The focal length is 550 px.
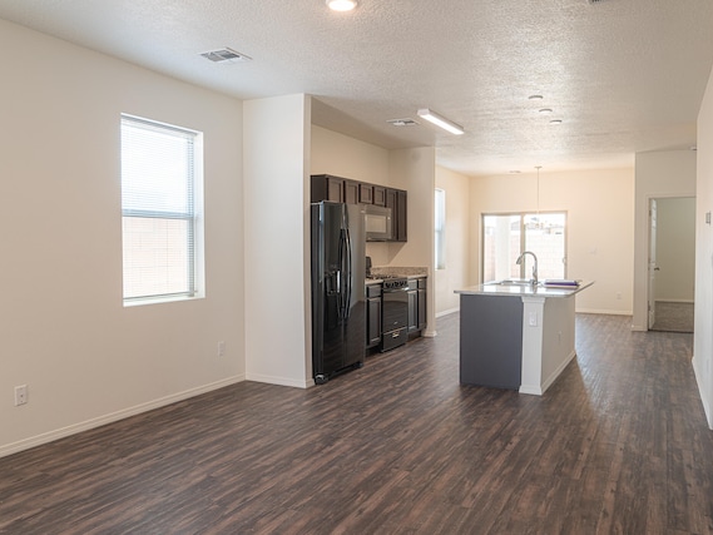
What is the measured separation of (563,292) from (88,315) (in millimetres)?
3848

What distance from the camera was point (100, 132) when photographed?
411 cm

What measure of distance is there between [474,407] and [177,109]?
3.53 meters

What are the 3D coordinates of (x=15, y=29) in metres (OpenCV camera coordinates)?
(-2.17, -1.52, 3.59)

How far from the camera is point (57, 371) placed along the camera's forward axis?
3849mm

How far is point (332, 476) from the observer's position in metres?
3.18

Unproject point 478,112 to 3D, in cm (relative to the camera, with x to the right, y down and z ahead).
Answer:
(129, -164, 580)

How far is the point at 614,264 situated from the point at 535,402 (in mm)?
6637

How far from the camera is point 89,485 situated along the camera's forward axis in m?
3.11

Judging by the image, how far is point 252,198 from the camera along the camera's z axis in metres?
5.37

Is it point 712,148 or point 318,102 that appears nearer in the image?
point 712,148

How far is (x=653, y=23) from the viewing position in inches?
136

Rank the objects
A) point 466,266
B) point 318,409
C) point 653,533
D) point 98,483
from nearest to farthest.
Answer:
point 653,533
point 98,483
point 318,409
point 466,266

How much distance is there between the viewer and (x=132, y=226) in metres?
4.45

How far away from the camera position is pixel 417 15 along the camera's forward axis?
3377 millimetres

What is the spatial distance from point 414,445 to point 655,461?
1491 millimetres

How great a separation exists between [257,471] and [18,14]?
3127 mm

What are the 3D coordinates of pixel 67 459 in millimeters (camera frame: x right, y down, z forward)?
(-1799, 1193, 3493)

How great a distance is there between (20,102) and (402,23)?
2.51 metres

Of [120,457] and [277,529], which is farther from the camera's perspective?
[120,457]

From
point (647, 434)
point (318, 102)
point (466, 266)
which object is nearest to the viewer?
point (647, 434)

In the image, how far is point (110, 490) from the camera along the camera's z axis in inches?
120

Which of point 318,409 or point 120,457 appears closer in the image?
point 120,457
